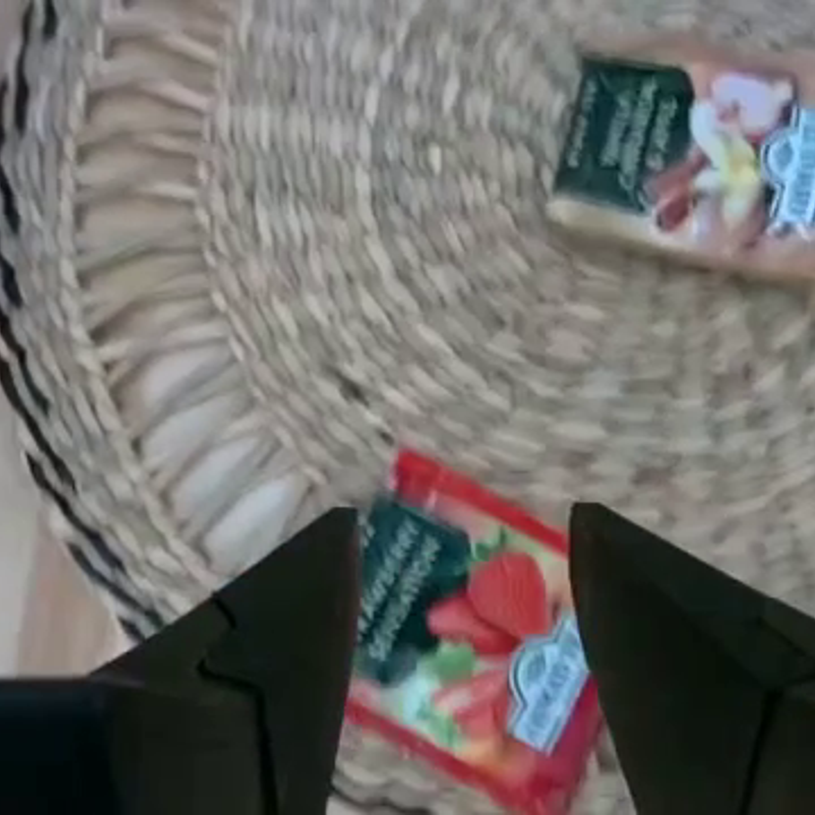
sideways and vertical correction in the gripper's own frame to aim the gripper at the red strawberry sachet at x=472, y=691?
It's 7 millimeters to the right and 71 millimeters down.
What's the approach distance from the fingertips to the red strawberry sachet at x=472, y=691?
Still 51 millimeters.
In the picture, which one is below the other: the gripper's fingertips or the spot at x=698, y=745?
In the picture, the spot at x=698, y=745 is below the gripper's fingertips.
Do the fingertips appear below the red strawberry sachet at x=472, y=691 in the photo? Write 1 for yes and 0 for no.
0.
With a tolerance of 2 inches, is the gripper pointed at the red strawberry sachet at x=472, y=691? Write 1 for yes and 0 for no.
0
